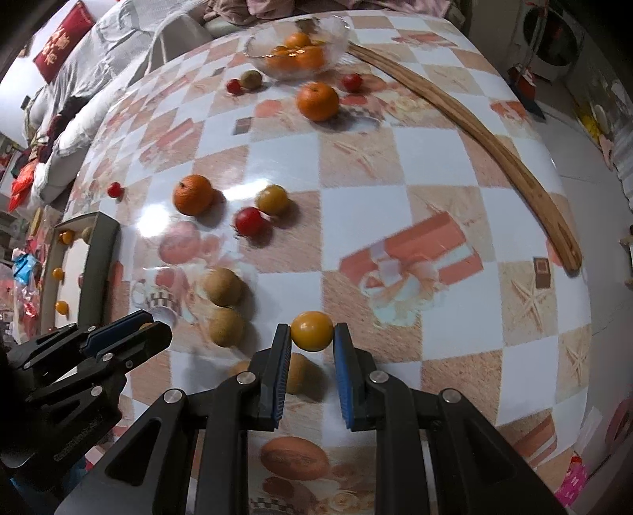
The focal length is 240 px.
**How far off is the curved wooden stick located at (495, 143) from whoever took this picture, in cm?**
14.5 centimeters

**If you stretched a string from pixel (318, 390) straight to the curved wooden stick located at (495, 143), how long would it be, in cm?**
24.8 centimeters

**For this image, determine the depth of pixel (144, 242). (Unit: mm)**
208 millimeters

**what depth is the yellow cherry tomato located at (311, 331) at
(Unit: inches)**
4.4 inches

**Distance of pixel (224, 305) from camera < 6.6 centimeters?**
No

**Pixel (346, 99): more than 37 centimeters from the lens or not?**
No

